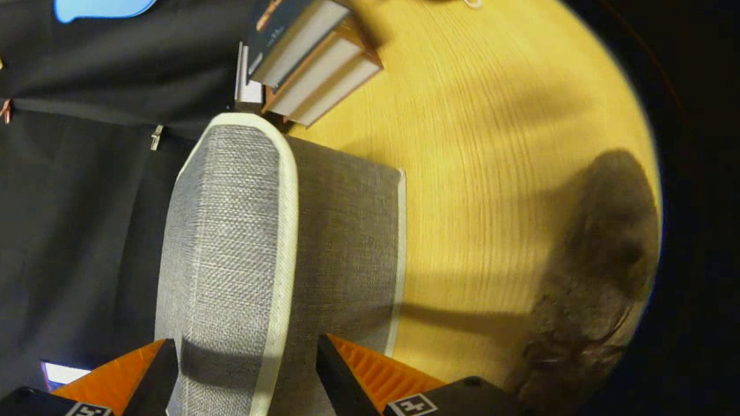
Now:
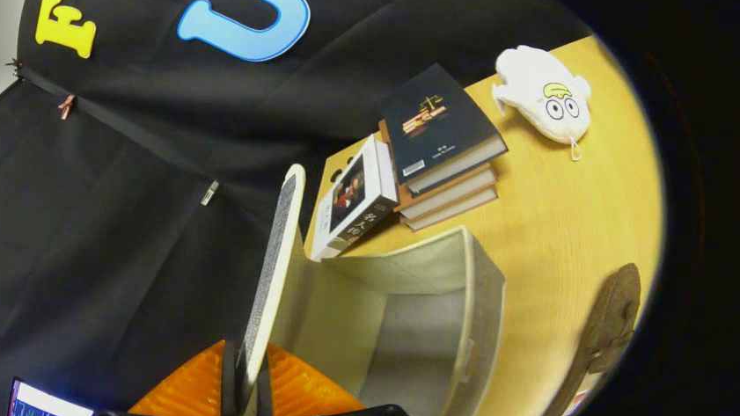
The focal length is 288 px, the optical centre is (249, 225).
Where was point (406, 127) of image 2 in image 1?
[258, 25]
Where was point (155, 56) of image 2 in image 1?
[54, 44]
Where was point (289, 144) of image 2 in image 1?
[210, 71]
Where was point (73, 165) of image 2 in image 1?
[30, 157]
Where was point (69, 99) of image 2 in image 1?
[5, 105]
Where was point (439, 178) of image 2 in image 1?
[288, 65]
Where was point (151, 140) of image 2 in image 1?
[88, 110]
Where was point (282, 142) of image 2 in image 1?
[202, 72]
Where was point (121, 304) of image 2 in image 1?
[108, 265]
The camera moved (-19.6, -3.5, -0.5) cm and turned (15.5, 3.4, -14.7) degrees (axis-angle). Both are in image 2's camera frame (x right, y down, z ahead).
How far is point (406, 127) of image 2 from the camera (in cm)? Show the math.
Match in image 1: (258, 25)
Lens distortion: too large to triangulate
Estimated depth ≈ 40.2 cm
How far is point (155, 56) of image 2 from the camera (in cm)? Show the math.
Match in image 1: (54, 44)
Lens distortion: too large to triangulate
Estimated depth ≈ 69.7 cm
